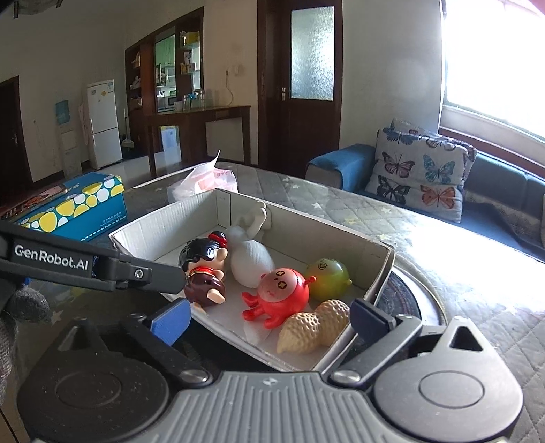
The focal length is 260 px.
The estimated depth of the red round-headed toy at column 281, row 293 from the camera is 220 mm.
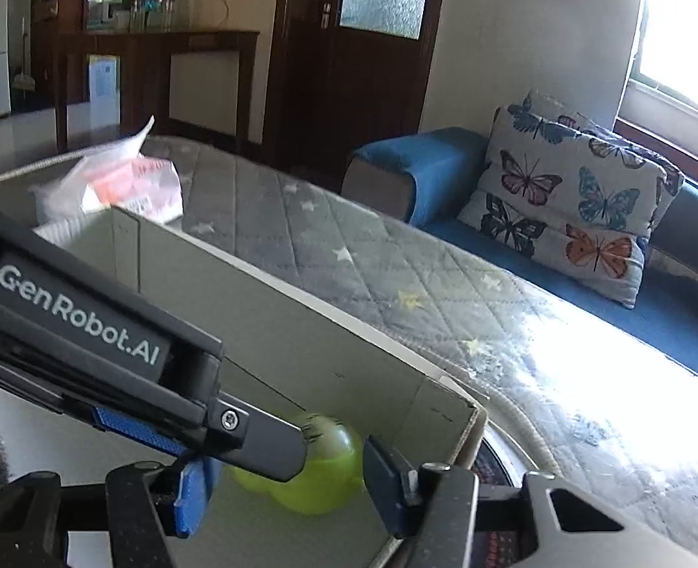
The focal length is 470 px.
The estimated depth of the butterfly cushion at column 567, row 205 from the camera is 1358 mm.
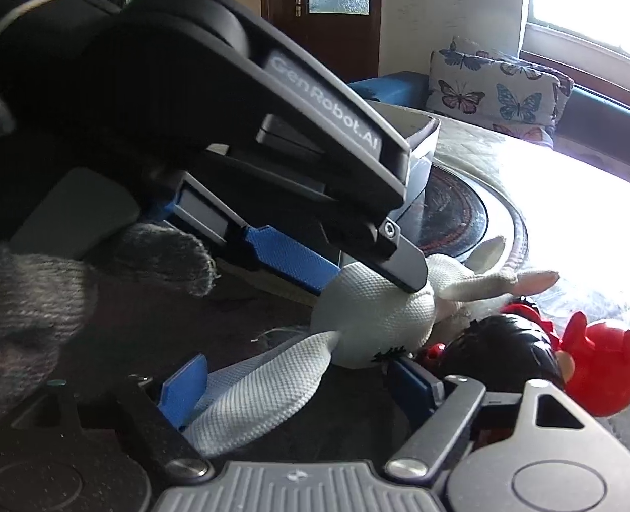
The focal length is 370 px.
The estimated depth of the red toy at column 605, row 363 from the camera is 128 mm.
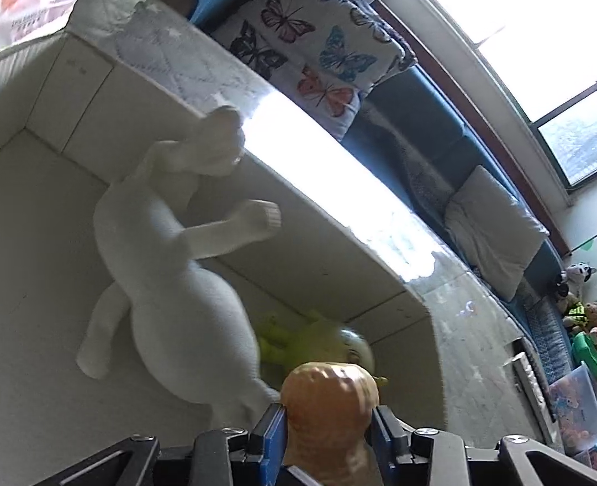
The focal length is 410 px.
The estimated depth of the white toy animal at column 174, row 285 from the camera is 158 mm.
